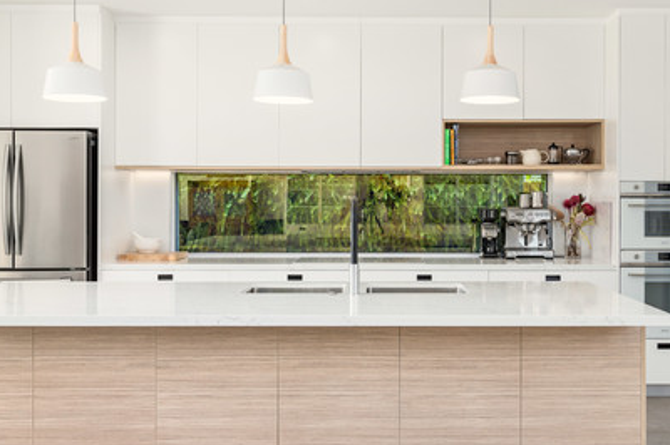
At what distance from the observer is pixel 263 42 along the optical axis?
508 centimetres

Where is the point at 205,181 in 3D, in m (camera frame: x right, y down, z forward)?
(-0.97, -0.31, 5.62)

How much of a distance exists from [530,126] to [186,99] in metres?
2.48

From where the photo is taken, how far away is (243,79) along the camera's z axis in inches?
200

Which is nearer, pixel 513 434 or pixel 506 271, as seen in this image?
pixel 513 434

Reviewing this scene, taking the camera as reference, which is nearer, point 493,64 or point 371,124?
point 493,64

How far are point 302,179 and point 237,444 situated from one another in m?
2.97

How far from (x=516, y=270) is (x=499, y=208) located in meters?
0.78

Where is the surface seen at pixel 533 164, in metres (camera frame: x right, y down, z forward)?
(1.40, -0.41, 5.10)

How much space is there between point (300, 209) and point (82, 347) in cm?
286

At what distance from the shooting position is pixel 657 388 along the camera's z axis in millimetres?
4785

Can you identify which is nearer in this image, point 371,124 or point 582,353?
point 582,353

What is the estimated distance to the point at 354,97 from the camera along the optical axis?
5.07 m

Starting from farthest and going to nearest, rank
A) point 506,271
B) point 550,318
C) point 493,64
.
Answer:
point 506,271 > point 493,64 > point 550,318

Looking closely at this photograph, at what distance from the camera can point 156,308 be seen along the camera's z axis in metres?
2.69

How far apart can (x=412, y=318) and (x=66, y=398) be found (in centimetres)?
139

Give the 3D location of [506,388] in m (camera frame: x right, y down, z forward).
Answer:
(0.66, 0.64, 2.82)

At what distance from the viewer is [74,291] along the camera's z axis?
3190 mm

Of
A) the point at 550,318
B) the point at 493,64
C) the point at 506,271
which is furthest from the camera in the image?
the point at 506,271

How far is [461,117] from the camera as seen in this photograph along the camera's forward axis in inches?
198

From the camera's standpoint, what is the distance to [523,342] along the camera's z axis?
2.82 m

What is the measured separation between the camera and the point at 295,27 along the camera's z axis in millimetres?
5061

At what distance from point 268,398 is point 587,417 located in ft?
4.02
